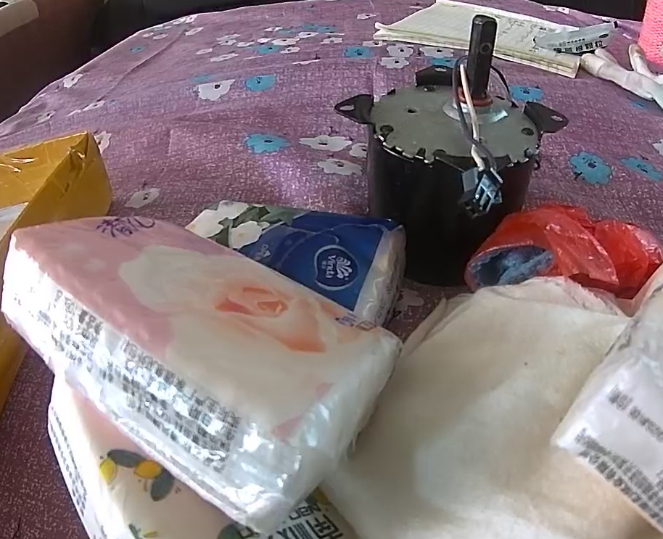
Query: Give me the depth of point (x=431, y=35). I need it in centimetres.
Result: about 37 centimetres
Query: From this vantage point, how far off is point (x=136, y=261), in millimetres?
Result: about 84 millimetres
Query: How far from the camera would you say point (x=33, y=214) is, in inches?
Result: about 6 inches
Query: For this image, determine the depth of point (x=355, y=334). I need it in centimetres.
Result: about 8 centimetres
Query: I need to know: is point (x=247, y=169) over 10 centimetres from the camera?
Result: yes
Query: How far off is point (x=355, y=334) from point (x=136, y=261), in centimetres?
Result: about 5 centimetres
